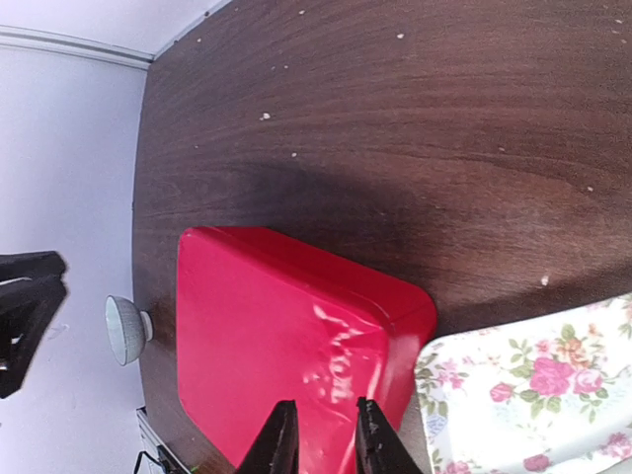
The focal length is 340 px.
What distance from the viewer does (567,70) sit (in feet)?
0.433

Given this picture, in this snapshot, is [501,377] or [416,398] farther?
[416,398]

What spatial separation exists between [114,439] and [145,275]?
0.428 meters

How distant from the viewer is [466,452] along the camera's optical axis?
165 mm

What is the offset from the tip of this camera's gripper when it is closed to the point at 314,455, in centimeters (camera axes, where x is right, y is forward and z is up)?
(-0.5, 7.2, -7.3)

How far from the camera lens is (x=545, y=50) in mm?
138

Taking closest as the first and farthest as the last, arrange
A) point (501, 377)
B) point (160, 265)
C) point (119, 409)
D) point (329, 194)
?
point (501, 377) < point (329, 194) < point (160, 265) < point (119, 409)

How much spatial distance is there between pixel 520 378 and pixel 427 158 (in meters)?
0.139

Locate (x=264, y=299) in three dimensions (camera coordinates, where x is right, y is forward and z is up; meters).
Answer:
(-0.032, 0.185, -0.037)

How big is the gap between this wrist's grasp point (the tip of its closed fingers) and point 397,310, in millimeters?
79

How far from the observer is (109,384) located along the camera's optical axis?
0.539 meters

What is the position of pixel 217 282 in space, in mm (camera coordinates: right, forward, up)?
(-69, 215, -32)

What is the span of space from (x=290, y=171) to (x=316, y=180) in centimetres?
2.9

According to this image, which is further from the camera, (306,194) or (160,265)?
(160,265)

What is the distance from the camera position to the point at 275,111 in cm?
27.7

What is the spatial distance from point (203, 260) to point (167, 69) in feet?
1.278

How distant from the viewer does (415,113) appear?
195mm

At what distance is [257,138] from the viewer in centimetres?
29.3

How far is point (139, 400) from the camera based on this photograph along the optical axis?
0.591 meters

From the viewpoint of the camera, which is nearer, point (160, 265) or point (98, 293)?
point (160, 265)

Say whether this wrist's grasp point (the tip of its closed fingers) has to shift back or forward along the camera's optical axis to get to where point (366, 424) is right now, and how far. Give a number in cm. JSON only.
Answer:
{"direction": "back", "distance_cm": 1.7}

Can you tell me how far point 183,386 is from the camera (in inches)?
10.37

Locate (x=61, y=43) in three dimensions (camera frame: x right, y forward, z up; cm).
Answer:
(-45.8, 40.0, 33.7)

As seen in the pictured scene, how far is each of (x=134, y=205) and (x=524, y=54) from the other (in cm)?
57.3

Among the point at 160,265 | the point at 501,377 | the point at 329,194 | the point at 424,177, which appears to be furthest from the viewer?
the point at 160,265

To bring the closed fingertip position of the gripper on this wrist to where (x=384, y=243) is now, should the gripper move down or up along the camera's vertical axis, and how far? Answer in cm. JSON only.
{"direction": "up", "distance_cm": 4.9}

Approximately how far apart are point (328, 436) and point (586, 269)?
161 mm
